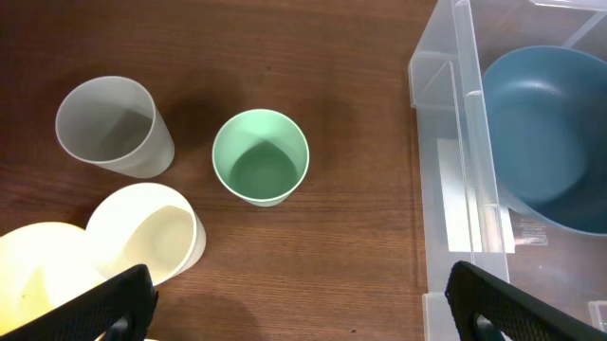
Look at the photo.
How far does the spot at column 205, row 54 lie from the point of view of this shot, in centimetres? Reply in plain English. The spot at column 205, row 54 appears at a camera distance of 36.8 cm.
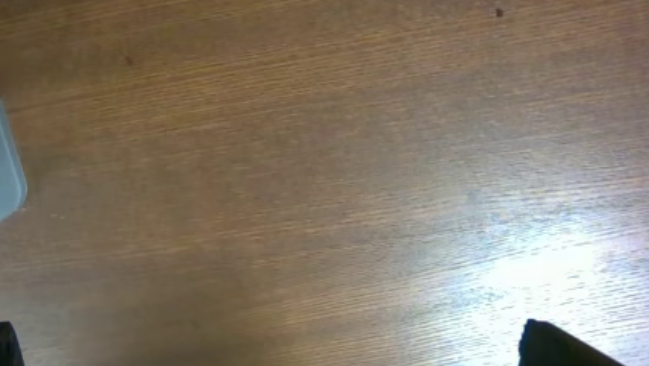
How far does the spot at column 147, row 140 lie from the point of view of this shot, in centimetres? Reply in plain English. The spot at column 147, row 140 appears at a camera distance of 29.8 cm.
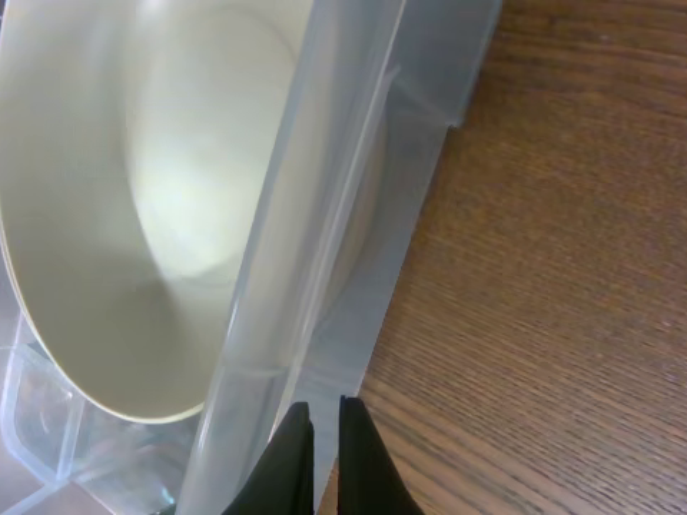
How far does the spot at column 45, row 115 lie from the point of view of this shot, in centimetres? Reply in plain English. The spot at column 45, row 115 appears at a camera distance of 21.1 cm.
